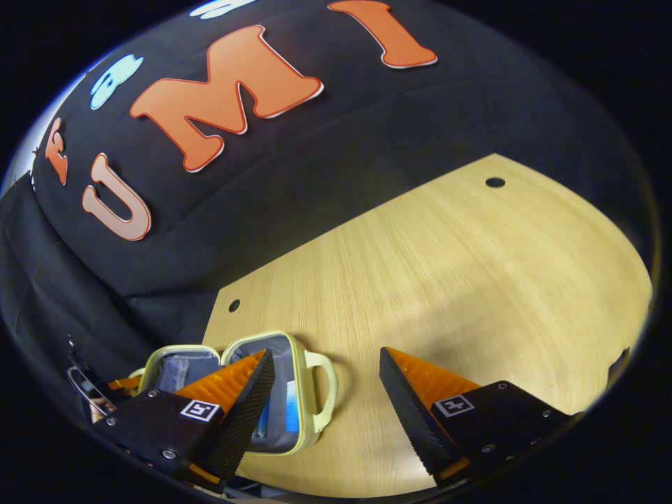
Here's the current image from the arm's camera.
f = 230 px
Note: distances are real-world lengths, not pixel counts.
* **the spot at (x=365, y=317) / the spot at (x=430, y=203) distance:** 33.4cm
* **more remote of the spot at (x=164, y=396) and the spot at (x=365, y=317):** the spot at (x=365, y=317)
* **depth of the spot at (x=290, y=285):** 54.0cm
* **depth reading for the spot at (x=414, y=271):** 38.8cm
* **depth order the spot at (x=430, y=203) vs the spot at (x=397, y=347) - farther:** the spot at (x=430, y=203)
